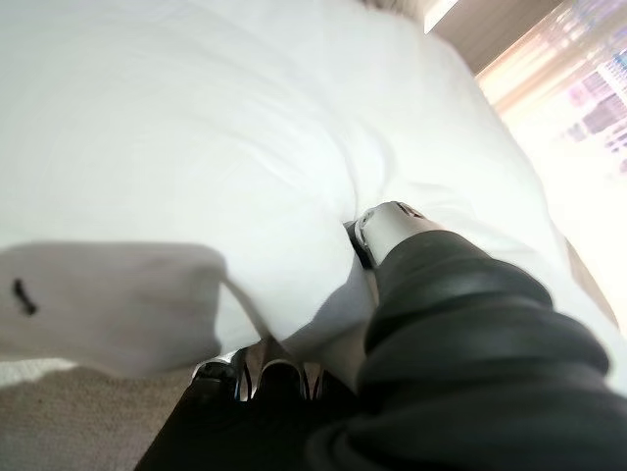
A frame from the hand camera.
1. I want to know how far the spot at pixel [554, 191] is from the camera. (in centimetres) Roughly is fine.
263
